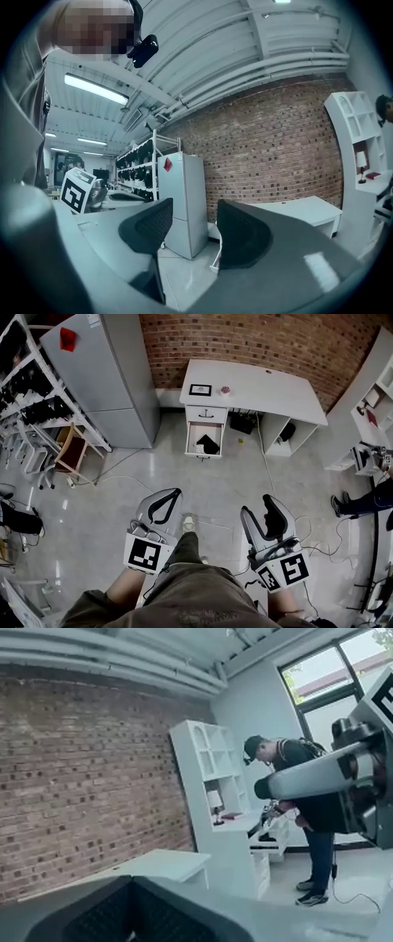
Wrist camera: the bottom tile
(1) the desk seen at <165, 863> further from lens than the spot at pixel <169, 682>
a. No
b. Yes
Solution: a.
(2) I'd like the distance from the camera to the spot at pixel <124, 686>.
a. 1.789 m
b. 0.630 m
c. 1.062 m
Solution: a.
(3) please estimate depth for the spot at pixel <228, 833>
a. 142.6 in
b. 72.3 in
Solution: b.
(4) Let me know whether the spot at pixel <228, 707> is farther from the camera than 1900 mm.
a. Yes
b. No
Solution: a.
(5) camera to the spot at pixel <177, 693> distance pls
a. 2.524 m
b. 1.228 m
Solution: a.
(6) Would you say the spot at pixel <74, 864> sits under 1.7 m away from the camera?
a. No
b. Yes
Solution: b.
